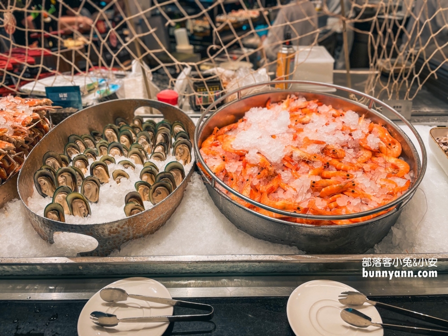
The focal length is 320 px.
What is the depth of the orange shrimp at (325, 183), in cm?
58.5
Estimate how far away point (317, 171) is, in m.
0.614
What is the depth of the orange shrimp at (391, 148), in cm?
68.3
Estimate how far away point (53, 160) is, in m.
0.679
